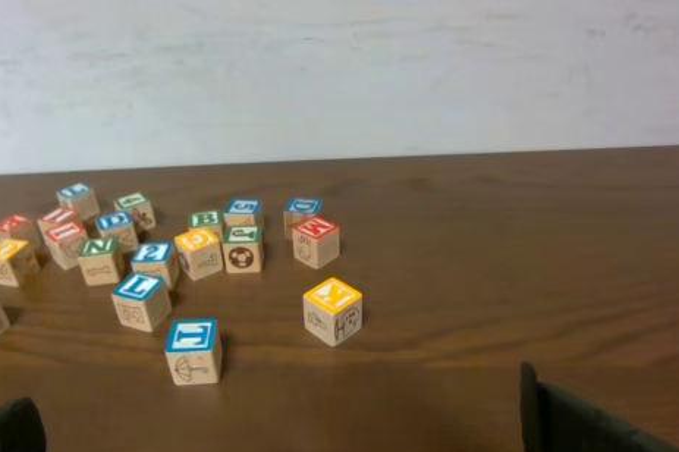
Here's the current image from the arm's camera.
Does moving the yellow block at pixel (333, 294) a short way to the right in the image take it farther from the cube at pixel (141, 294)?
Answer: yes
If a plate must go to the right of both the cube at pixel (141, 294) and the yellow block at pixel (333, 294) in the image, which one must it go beside, the cube at pixel (141, 294) or the yellow block at pixel (333, 294)?
Answer: the yellow block
